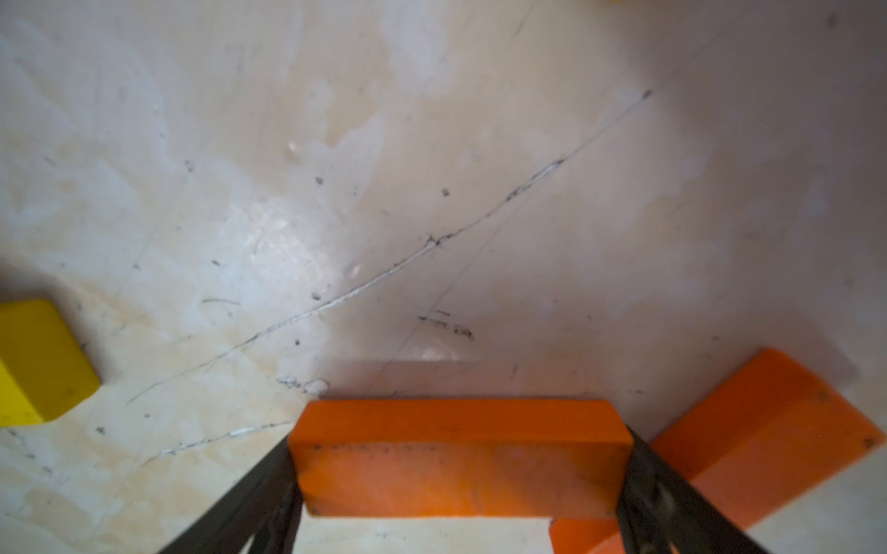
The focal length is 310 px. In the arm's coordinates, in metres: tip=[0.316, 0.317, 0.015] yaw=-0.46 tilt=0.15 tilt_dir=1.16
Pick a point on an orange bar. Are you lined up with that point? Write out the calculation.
Orange bar: pixel (461, 460)
Spot straight below the gripper: (445, 451)
Offset right in the picture ~ 0.003 m
Offset up in the picture ~ 0.009 m, ignoring height (the point only appears below the landing spot because of the viewpoint)
Picture right, in the arm's axes = (cos(yaw), sin(yaw)) = (cos(-0.46), sin(-0.46)) = (0.896, -0.444)
Picture up, in the arm's axes = (-sin(yaw), cos(yaw)) = (0.444, 0.896)
Move = offset right * picture right + offset up * picture up = 0.003 * (0.896, -0.444) + 0.009 * (0.444, 0.896) = (0.007, 0.007) m
New position = tip + move = (0.316, 0.317) + (0.007, 0.007) = (0.323, 0.324) m
Distance to move = sqrt(0.007**2 + 0.007**2) = 0.010 m
Lined up (within 0.02 m)? 0.010 < 0.02, so yes
